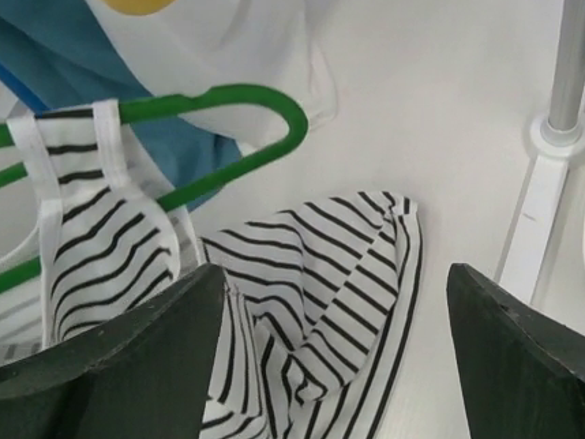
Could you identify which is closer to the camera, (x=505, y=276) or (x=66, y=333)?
(x=66, y=333)

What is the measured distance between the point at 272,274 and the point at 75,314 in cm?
23.0

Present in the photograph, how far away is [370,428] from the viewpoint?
1.476 feet

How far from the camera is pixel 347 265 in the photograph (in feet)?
1.653

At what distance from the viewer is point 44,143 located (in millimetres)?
251

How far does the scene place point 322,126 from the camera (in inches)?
22.43

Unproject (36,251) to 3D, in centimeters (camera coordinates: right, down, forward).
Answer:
(-13.9, 1.7, 30.6)

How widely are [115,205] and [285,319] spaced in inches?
9.62

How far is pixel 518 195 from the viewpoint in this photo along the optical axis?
481mm

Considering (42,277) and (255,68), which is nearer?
(42,277)

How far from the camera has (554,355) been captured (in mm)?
82

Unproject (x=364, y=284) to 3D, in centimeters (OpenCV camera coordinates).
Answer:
(6.7, 5.9, 49.1)

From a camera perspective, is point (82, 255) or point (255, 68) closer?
point (82, 255)

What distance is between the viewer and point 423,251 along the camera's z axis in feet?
1.612

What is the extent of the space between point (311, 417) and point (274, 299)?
110 millimetres

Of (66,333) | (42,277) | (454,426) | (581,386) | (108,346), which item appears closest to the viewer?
(581,386)

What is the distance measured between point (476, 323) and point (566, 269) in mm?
387

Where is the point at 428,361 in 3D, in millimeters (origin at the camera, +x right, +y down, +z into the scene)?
(118, 123, 455)

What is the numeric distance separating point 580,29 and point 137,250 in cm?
31.5

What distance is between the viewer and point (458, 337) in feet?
0.437

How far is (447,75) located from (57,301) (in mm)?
428

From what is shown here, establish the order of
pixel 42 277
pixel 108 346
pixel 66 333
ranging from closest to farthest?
pixel 108 346, pixel 42 277, pixel 66 333

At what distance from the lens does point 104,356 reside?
86 mm
